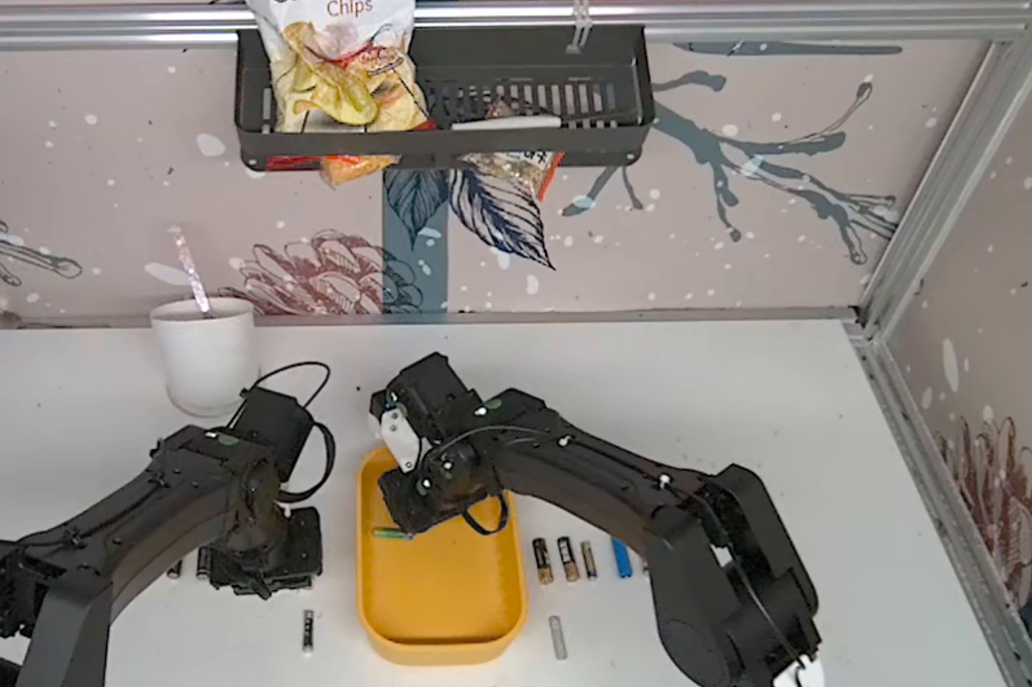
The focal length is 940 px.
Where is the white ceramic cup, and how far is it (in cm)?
(206, 357), 108.2 cm
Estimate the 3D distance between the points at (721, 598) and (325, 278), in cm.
75.7
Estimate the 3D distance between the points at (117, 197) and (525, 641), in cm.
71.1
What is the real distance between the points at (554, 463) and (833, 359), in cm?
66.3
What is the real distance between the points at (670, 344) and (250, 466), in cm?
71.3
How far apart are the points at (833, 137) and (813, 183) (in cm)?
6.8
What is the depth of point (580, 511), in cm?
70.2
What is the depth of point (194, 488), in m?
0.640
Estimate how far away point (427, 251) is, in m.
1.222
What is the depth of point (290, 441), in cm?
80.3
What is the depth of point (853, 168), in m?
1.142
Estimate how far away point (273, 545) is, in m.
0.808
